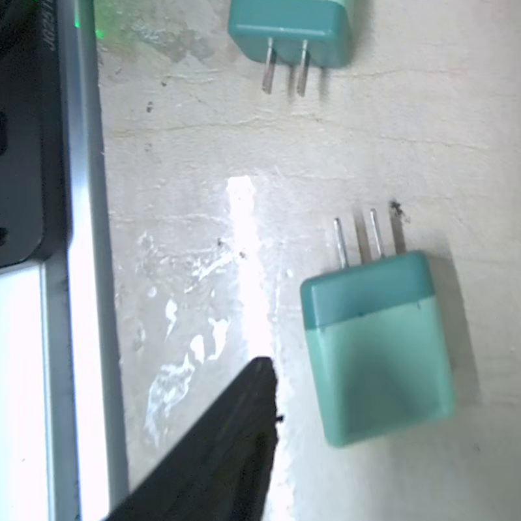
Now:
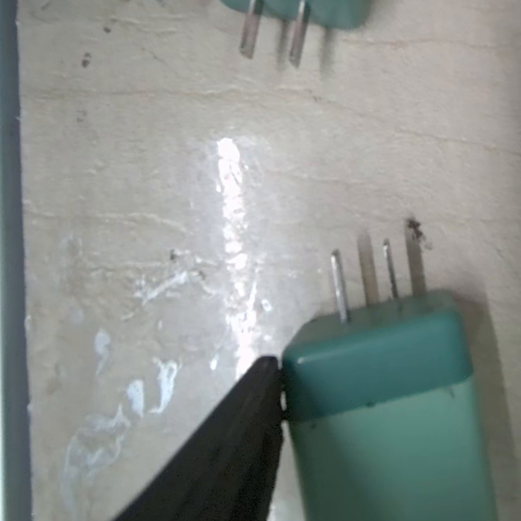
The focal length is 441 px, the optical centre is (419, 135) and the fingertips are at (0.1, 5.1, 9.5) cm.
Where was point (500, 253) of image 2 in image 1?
[461, 221]
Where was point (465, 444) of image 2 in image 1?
[429, 341]
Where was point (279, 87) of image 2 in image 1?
[290, 114]
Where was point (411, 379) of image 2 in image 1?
[390, 297]
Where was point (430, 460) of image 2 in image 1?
[405, 351]
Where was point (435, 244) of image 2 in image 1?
[412, 218]
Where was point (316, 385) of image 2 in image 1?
[324, 304]
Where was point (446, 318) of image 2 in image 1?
[413, 256]
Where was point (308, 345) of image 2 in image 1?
[318, 280]
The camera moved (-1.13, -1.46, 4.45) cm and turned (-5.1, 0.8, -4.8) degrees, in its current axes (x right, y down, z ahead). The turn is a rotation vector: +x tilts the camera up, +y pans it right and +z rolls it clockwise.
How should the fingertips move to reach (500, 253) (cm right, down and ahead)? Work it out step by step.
Match in image 1: (461, 221)
Lens distortion: small
Corrected for the turn = (461, 221) rotated by (5.1, -0.8, 4.8) degrees = (449, 184)
Disparity in y = 184 − 253 = -69 px
Pixels from centre = 184 − 135 = 49 px
Depth = (focal length × move down − pixels from centre × move ahead) / disparity = (441 × (-1.46) − 49 × 4.45) / (-69) = (-643.86 − 218.05) / (-69) = -861.91 / (-69) = 12.5 cm
Right of the camera ≈ 2.3 cm
Down from the camera ≈ 3.1 cm
From the fingertips = (right, down, depth) − fingertips = (2.3, 3.1, 12.5) − (0.1, 5.1, 9.5) = (2.2, -2.0, 3.0) cm
Between the fingers? no
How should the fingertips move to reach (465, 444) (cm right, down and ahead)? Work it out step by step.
Match in image 1: (429, 341)
Lens distortion: small
Corrected for the turn = (429, 341) rotated by (5.1, -0.8, 4.8) degrees = (408, 295)
Disparity in y = 295 − 444 = -149 px
Pixels from centre = 295 − 135 = 160 px
Depth = (focal length × move down − pixels from centre × move ahead) / disparity = (441 × (-1.46) − 160 × 4.45) / (-149) = (-643.86 − 712) / (-149) = -1355.86 / (-149) = 9.1 cm
Right of the camera ≈ 0.9 cm
Down from the camera ≈ 6.0 cm
From the fingertips = (right, down, depth) − fingertips = (0.9, 6.0, 9.1) − (0.1, 5.1, 9.5) = (0.8, 0.9, -0.4) cm
Between the fingers? yes
